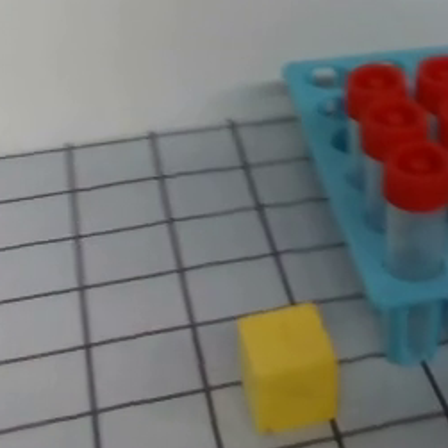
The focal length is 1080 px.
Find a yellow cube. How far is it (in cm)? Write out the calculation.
Location: (288, 366)
Edge pixels: (276, 310), (301, 429)
Apparent size = √((301 - 276)² + (429 - 310)²) = 122 px
True size ≈ 5.2 cm
Depth = focal length · true size / apparent size = 1080 · 5.2 / 122 = 46.0 cm
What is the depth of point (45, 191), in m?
0.635
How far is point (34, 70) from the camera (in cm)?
63.3
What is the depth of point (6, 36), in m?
0.617
